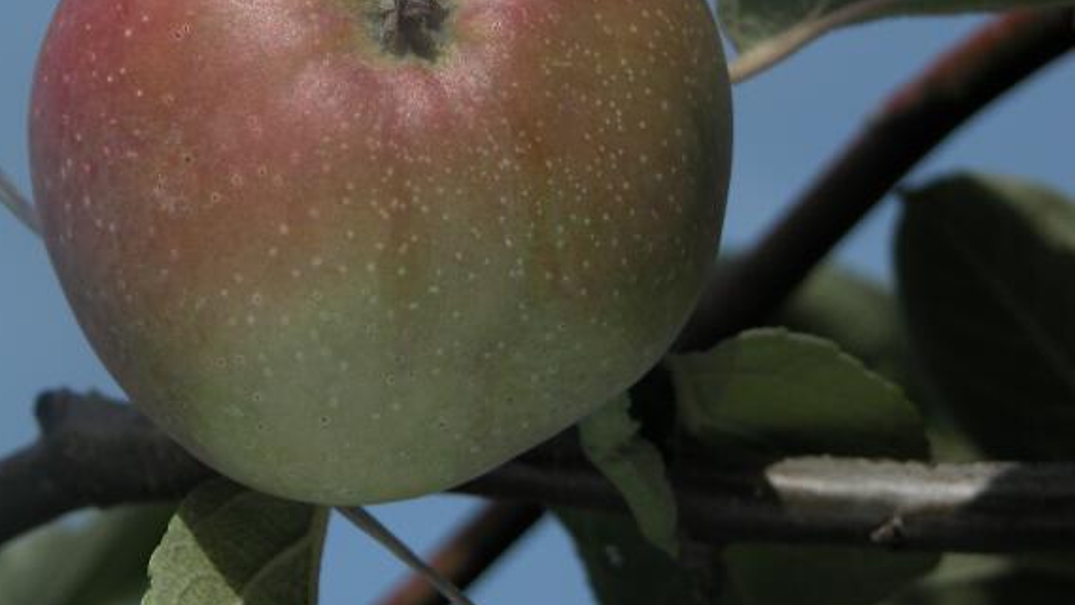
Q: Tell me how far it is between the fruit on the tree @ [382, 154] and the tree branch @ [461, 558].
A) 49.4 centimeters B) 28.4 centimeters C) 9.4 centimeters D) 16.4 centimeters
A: D
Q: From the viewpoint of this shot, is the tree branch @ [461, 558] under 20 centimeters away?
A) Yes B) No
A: B
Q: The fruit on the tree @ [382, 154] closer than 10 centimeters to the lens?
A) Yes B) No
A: B
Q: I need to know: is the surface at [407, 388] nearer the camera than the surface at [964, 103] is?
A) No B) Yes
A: B
